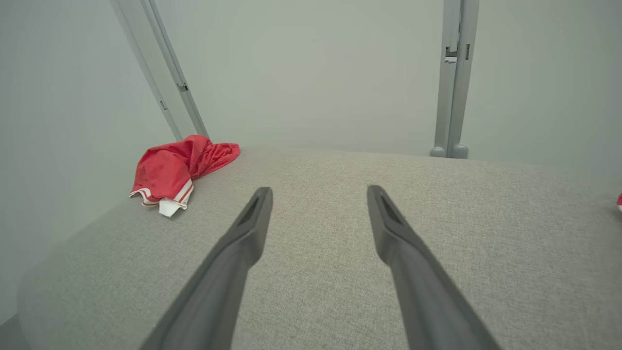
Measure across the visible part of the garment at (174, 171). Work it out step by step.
Real size ≈ 18.3 cm
Edge pixels: (142, 204), (207, 138)
Apparent size = √((207 - 142)² + (204 - 138)²) = 93 px
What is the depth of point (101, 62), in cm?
73.9
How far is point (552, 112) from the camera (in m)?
0.53
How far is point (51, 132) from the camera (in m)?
0.65
